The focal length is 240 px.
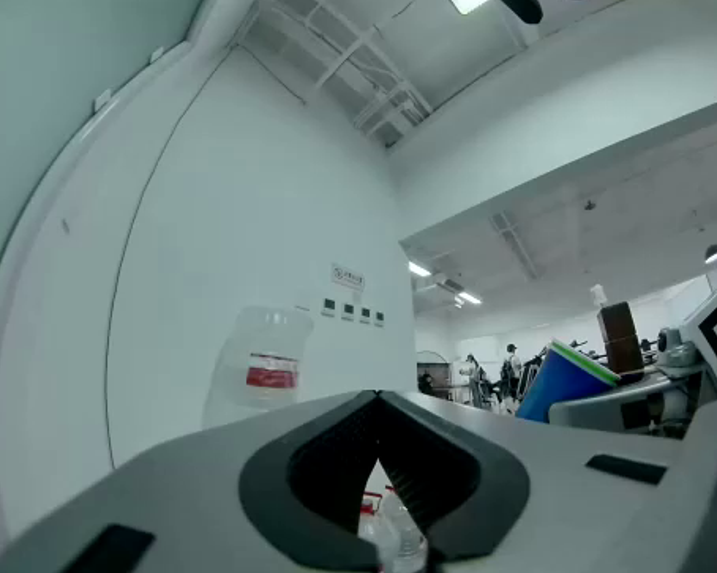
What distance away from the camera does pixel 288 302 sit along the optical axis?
114.0cm

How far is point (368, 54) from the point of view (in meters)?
1.508

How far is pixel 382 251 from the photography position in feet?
6.026

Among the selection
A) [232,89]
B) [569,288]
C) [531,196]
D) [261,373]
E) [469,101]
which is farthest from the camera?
[569,288]

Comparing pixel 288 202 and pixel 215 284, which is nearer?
pixel 215 284

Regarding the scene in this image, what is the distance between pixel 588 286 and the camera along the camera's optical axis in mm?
3738

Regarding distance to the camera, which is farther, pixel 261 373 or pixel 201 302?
pixel 201 302

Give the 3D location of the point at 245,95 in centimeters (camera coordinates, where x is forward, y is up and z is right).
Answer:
(119.2, 119.8, -74.9)

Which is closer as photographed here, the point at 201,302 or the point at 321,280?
the point at 201,302

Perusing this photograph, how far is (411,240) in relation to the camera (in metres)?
2.069

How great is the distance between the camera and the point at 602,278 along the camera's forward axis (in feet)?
11.618

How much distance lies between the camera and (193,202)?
2.958 feet

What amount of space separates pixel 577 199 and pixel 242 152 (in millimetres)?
4151

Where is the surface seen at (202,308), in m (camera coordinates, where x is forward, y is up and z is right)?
(0.856, -0.091, -0.607)

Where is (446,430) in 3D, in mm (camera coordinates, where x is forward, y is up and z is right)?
(67, -47, 27)

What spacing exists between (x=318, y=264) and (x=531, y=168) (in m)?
1.606

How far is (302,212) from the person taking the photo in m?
1.342

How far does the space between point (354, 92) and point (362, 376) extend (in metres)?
2.487

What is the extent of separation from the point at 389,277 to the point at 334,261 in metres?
0.542

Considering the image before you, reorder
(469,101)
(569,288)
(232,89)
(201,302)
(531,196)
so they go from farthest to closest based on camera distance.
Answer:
(569,288), (469,101), (531,196), (232,89), (201,302)

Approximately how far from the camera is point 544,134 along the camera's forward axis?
1.243m

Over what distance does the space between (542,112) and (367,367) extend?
227.9 centimetres

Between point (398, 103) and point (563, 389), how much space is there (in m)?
2.552
